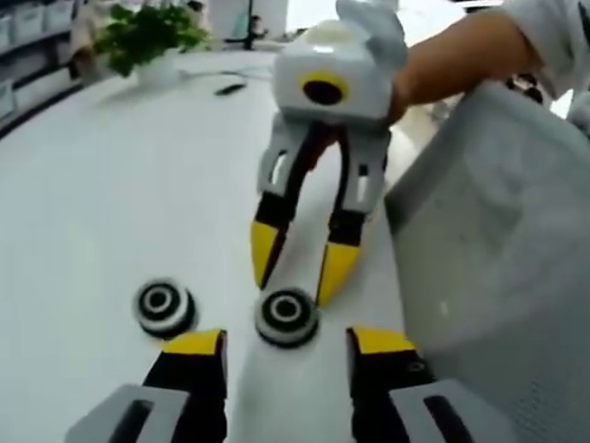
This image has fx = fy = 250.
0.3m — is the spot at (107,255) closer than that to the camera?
yes
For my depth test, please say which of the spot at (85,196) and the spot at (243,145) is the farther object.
spot at (243,145)
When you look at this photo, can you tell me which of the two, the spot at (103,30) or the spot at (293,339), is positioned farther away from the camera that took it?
spot at (103,30)
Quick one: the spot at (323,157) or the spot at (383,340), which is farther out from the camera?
spot at (323,157)
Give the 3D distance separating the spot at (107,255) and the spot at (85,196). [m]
0.122
